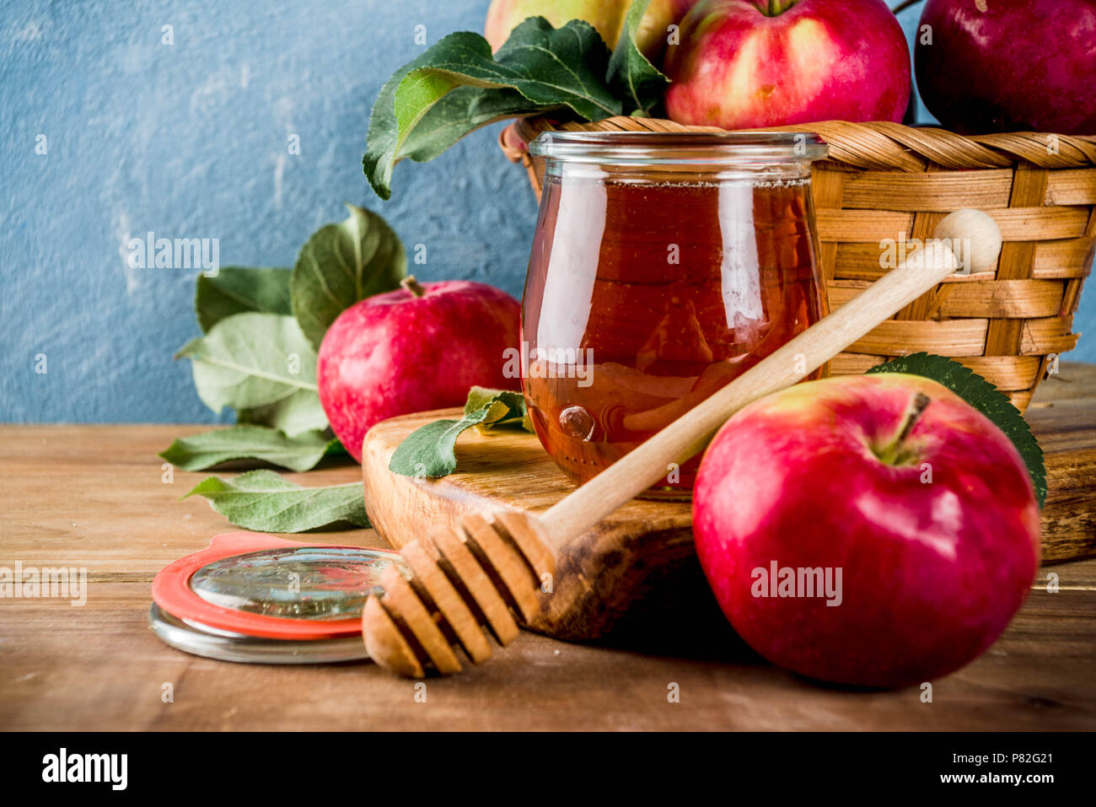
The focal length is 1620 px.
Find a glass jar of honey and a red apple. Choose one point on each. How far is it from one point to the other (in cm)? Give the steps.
Glass jar of honey: at (660, 283), depth ≈ 36.3 cm
Red apple: at (867, 529), depth ≈ 31.2 cm
Difference across the image ≈ 6.3 cm
Depth difference = 36.3 − 31.2 = 5.1 cm
Straight-line distance = √(difference across the image² + depth difference²) = √(6.3² + 5.1²) = 8.1 cm
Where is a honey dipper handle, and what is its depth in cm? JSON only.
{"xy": [776, 371], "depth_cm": 35.9}
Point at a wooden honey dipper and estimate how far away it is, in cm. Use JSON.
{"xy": [529, 543], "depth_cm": 33.4}
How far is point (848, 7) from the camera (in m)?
0.42
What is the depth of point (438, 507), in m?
0.40
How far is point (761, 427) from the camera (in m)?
0.33
